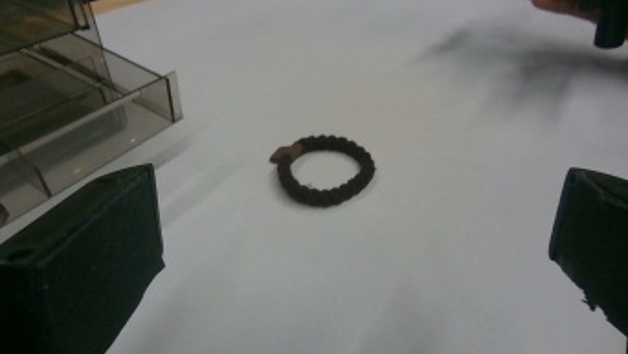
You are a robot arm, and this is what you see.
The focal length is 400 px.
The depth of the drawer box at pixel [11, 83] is 214 millimetres.
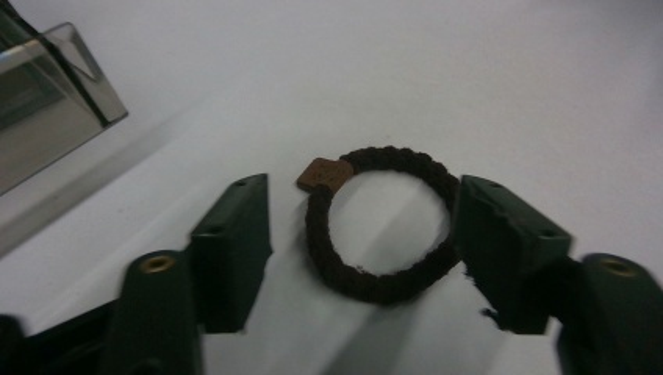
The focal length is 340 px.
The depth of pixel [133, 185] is 126 millimetres.
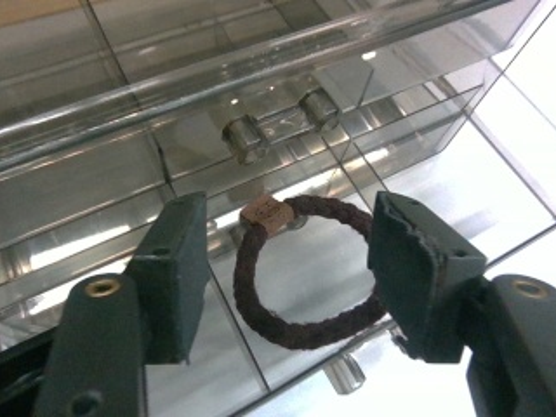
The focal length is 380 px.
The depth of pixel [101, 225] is 184 millimetres.
